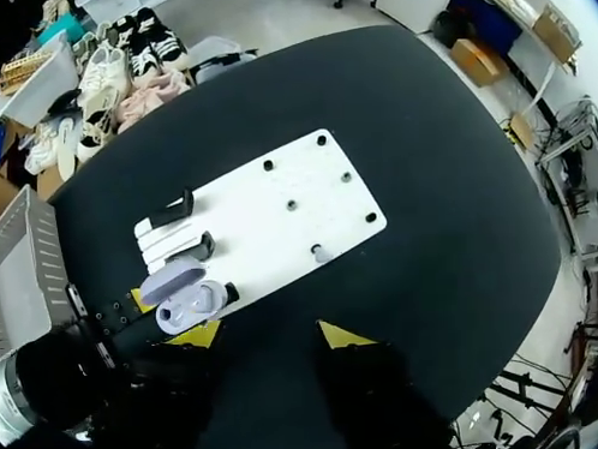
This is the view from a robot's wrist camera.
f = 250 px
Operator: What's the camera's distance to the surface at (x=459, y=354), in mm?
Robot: ~289 mm.
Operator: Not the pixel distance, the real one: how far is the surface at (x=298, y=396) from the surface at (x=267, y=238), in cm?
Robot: ~20.7 cm.
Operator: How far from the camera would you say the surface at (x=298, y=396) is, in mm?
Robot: ~266 mm.
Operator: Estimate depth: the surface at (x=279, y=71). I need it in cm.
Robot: ~37.0 cm.
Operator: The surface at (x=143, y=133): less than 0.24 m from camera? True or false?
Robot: False.
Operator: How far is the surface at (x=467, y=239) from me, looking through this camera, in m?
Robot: ~0.326 m.
